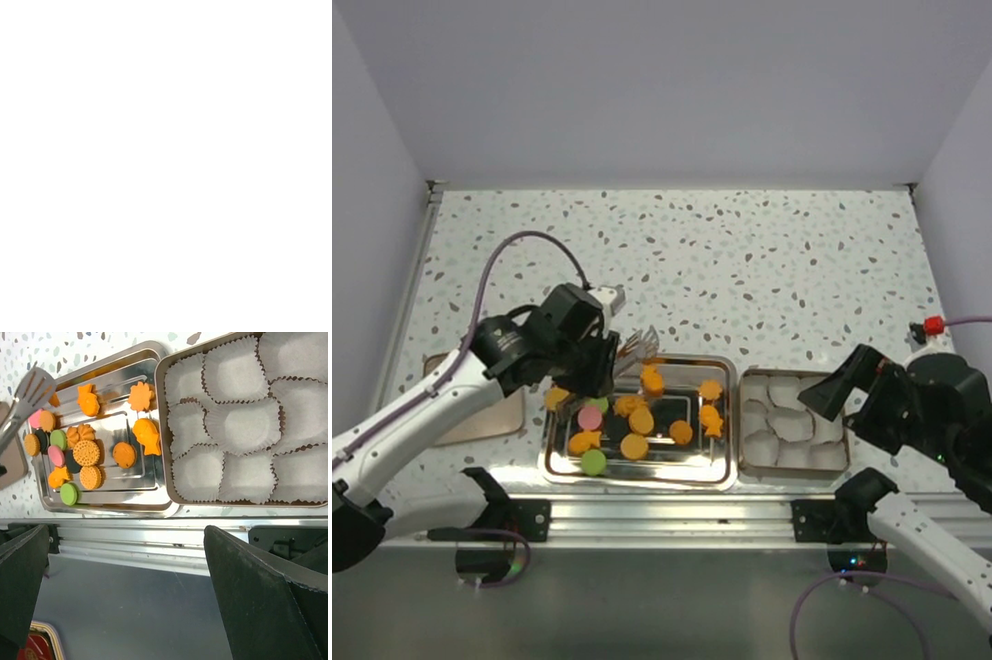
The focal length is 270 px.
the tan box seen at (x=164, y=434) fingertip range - 23.2 cm.
